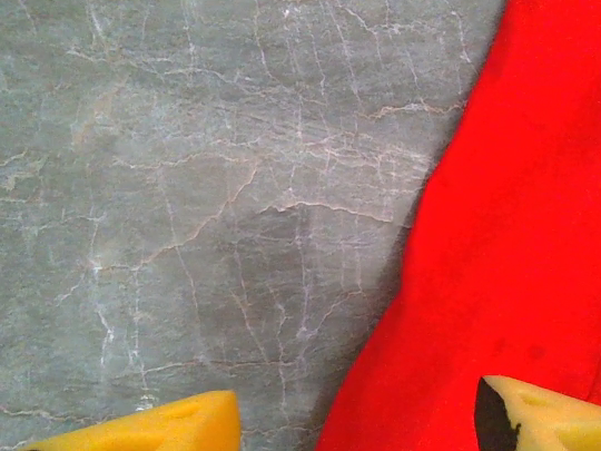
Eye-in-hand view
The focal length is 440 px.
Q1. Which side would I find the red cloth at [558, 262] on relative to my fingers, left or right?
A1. It's right for the red cloth at [558, 262].

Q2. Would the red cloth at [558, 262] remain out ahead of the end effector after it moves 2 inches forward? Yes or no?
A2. yes

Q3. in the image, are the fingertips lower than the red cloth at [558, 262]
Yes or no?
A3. Yes.

